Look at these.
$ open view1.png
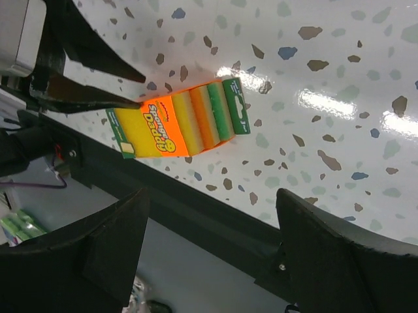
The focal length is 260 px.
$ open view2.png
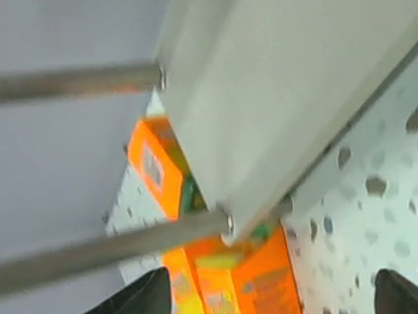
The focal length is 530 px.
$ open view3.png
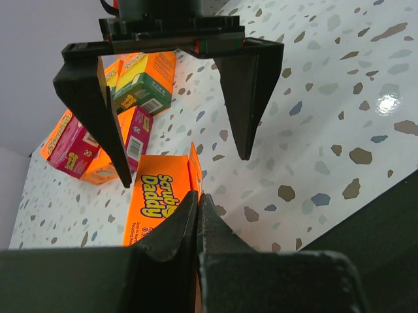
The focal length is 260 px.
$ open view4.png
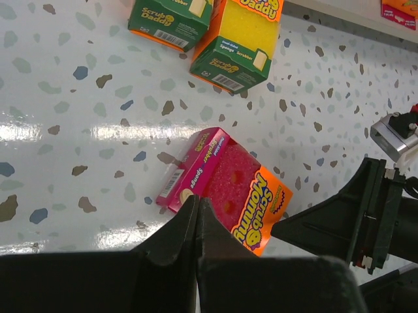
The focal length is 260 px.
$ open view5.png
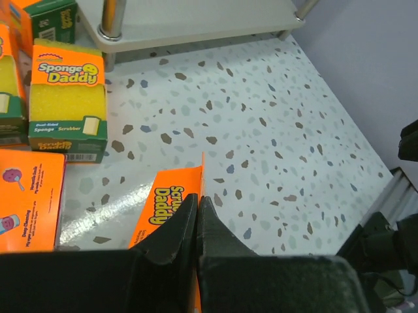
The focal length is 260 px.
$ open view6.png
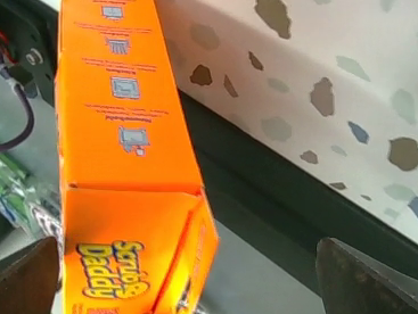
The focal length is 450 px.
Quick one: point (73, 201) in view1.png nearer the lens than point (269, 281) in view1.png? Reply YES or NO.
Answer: NO
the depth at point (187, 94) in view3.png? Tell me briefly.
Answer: About 42.0 centimeters from the camera.
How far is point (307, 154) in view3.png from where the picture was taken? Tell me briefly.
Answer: 24.5 centimeters from the camera.
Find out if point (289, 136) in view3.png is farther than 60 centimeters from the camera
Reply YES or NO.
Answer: NO
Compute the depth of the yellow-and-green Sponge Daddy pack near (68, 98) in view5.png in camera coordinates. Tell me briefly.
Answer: 26.7 centimeters from the camera.
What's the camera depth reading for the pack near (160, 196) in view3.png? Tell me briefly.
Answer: About 16.9 centimeters from the camera.
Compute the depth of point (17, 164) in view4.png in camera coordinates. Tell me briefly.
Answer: Depth: 22.9 centimeters.
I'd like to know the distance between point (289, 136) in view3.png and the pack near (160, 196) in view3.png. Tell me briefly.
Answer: Roughly 15.8 centimeters in a straight line.
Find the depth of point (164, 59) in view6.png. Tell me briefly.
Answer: About 18.0 centimeters from the camera.
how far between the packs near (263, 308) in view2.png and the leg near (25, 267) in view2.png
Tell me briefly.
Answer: Straight line: 20.9 centimeters.
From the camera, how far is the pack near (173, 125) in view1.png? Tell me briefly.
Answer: Depth: 27.8 centimeters.
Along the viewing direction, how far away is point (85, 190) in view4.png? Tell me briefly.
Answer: Estimated at 25.3 centimeters.
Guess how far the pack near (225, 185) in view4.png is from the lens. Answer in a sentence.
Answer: It's roughly 28.1 centimeters from the lens.
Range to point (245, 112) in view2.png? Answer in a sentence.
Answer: Point (245, 112) in view2.png sits about 39.8 centimeters away.
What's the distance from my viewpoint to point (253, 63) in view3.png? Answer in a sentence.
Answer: Its depth is about 16.5 centimeters.
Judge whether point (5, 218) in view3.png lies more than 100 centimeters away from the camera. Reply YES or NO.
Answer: NO
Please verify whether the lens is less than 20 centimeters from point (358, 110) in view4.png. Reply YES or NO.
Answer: NO
